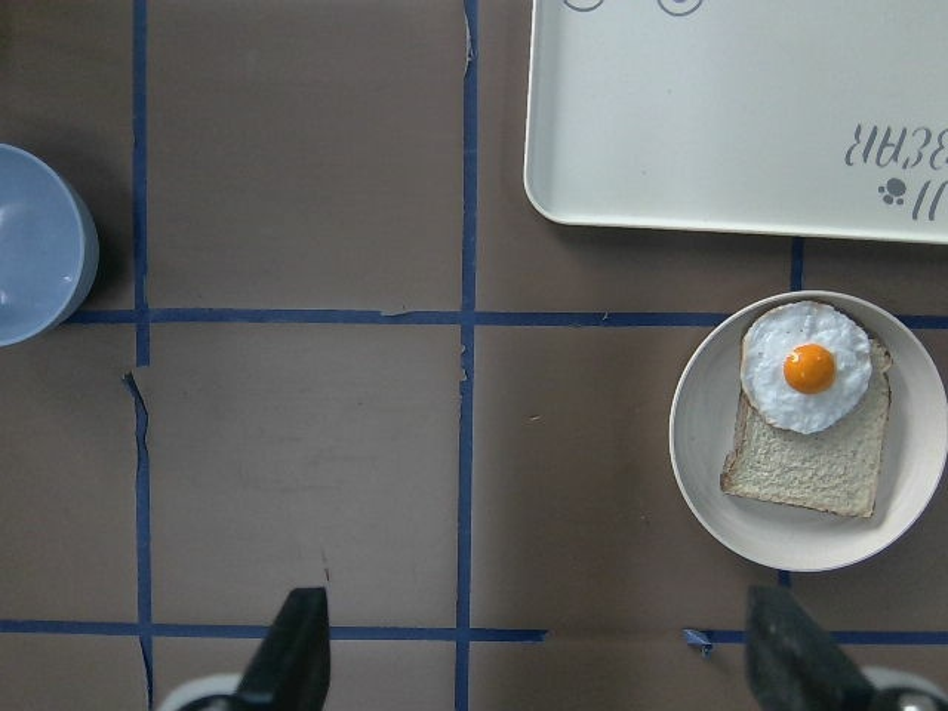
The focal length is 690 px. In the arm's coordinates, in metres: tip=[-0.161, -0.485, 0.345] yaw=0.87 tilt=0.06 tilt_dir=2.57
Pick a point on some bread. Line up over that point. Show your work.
Bread: pixel (824, 470)
Where the gripper would land: (499, 412)
Gap right in the image ~ 0.234 m
Gap up in the image ~ -0.041 m
Image right, in the arm's axes = (cos(yaw), sin(yaw)) = (cos(0.87), sin(0.87)) = (0.645, 0.764)
Image up, in the arm's axes = (-sin(yaw), cos(yaw)) = (-0.764, 0.645)
Move = gap right * image right + gap up * image up = 0.234 * (0.645, 0.764) + (-0.041) * (-0.764, 0.645) = (0.182, 0.152) m
Goal = tip + move = (-0.161, -0.485) + (0.182, 0.152) = (0.021, -0.333) m
Distance to move = sqrt(0.182**2 + 0.152**2) = 0.237 m
Already lined up (within 0.02 m)? 0.237 >= 0.02, so no
